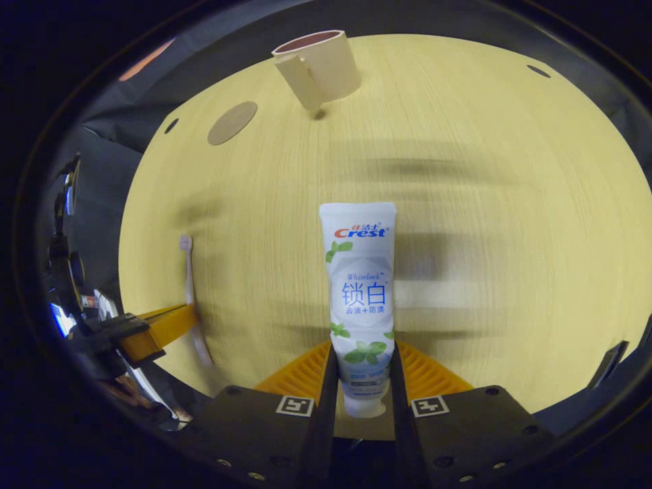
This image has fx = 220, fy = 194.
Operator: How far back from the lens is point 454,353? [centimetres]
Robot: The depth is 12.6 centimetres.
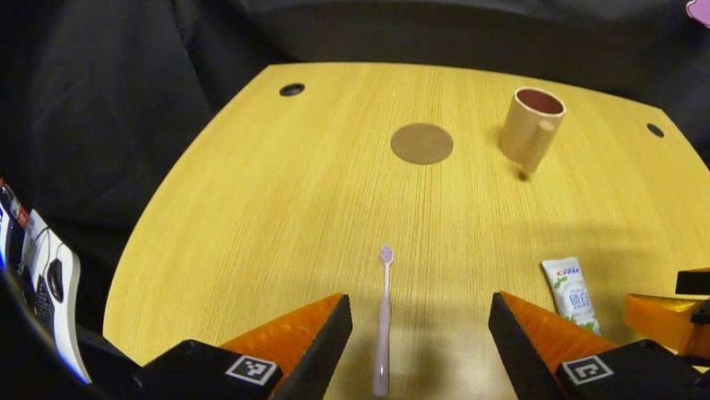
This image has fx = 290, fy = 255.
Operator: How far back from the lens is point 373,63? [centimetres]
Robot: The depth is 54.4 centimetres.
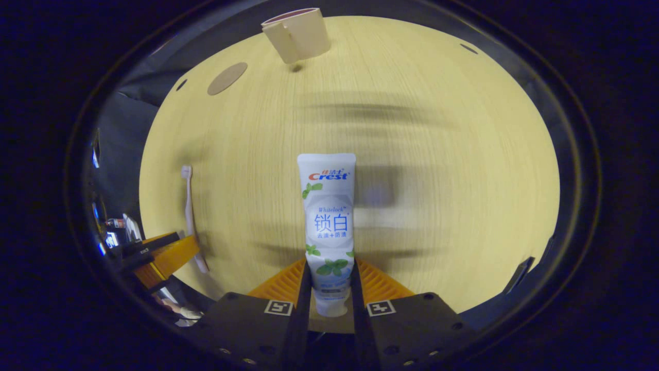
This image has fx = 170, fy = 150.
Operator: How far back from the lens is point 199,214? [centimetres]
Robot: The depth is 17.5 centimetres.
